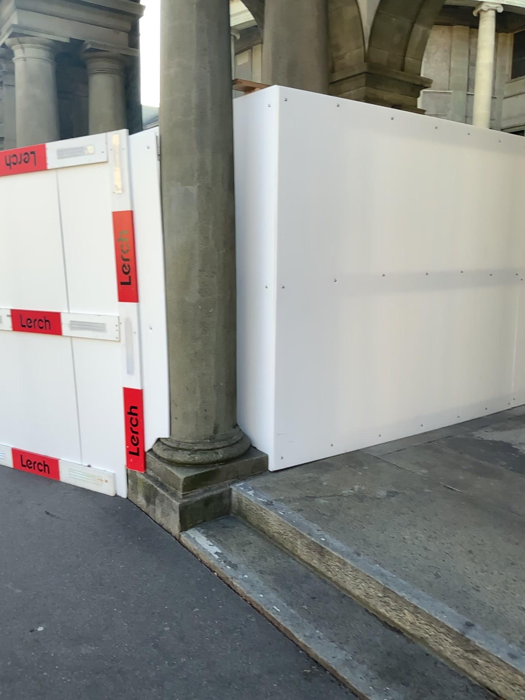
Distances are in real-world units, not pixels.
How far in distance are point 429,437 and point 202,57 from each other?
9.06ft

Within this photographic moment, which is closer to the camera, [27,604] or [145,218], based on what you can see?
[27,604]

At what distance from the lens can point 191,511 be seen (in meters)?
3.09

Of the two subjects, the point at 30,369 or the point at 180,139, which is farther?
the point at 30,369

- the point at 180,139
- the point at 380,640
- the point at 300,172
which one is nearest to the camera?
the point at 380,640

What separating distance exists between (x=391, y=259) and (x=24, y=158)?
2377 millimetres

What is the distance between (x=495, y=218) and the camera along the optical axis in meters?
4.28

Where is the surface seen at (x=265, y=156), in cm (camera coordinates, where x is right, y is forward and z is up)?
(2, 311, 100)

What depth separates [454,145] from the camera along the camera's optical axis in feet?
12.8

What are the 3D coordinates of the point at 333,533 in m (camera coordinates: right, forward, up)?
(0.33, 2.67, -0.88)

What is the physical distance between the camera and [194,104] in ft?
9.55

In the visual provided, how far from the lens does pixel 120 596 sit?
2.54m

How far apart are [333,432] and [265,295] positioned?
3.18ft

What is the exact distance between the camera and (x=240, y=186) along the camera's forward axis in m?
3.35

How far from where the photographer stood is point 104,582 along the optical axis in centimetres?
265

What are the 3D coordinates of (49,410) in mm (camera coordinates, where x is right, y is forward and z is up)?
(-1429, 3912, -457)

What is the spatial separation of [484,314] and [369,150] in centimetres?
168

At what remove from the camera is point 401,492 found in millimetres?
3064

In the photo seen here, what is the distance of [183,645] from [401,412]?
7.34 feet

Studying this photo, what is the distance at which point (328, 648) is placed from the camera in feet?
7.07

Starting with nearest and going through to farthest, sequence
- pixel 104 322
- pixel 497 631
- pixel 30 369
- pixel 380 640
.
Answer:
pixel 497 631
pixel 380 640
pixel 104 322
pixel 30 369

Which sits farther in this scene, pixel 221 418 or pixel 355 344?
pixel 355 344

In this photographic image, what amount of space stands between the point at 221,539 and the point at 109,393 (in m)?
1.15
